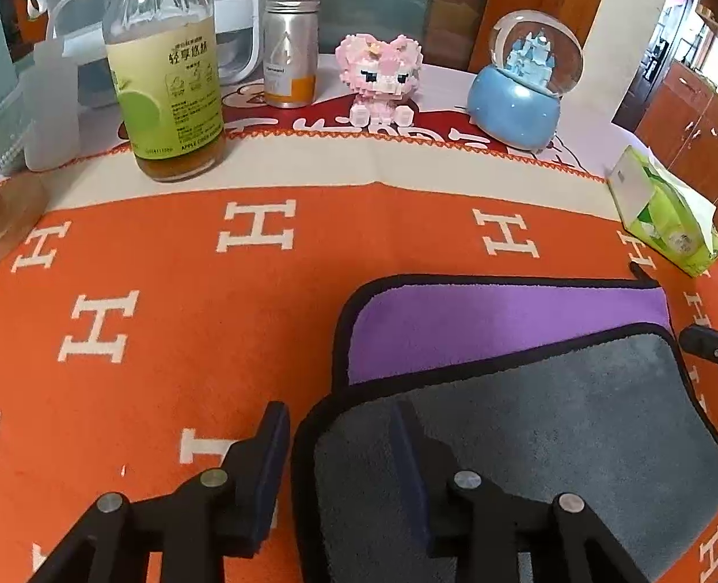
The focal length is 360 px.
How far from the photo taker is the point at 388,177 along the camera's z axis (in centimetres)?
25.6

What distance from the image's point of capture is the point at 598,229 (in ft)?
0.899

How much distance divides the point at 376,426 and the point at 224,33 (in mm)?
377

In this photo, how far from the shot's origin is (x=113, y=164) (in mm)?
238

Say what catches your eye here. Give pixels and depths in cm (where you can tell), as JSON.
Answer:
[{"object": "pink block toy", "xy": [380, 77], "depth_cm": 26.9}, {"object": "blue snow globe", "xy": [527, 83], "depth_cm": 27.7}, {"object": "glass bottle", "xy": [165, 77]}, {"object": "metal can", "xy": [289, 52], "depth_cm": 26.6}]

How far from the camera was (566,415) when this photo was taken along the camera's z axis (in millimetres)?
156

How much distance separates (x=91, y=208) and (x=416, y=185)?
24.7cm

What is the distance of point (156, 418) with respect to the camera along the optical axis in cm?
13.7

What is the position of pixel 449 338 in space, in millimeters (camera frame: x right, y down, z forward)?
(46, 23, 175)

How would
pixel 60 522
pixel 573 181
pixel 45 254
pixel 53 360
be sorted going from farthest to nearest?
pixel 573 181, pixel 45 254, pixel 53 360, pixel 60 522

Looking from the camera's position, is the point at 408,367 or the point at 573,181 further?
the point at 573,181

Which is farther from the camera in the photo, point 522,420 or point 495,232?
point 495,232

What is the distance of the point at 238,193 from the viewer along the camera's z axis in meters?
0.228

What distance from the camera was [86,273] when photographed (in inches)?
6.91

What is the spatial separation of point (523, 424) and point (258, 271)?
0.161m

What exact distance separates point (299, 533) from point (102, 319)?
15.3 centimetres

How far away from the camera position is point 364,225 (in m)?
0.223

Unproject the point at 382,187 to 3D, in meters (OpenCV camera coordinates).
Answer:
(0.018, -0.075, 0.249)
